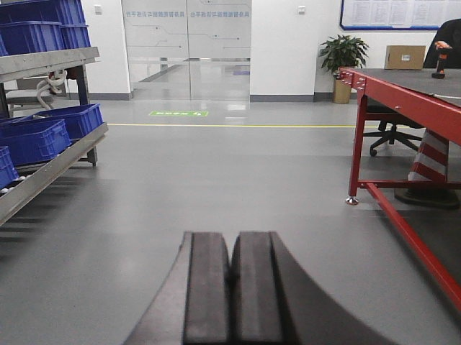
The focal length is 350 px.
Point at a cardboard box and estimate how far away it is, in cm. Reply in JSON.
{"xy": [400, 57], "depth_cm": 230.4}
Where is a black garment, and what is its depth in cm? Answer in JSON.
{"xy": [449, 32], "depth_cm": 274.0}
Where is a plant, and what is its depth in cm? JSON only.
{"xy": [344, 50], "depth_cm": 485.8}
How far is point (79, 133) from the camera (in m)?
2.316
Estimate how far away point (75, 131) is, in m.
2.311
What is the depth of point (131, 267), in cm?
160.0
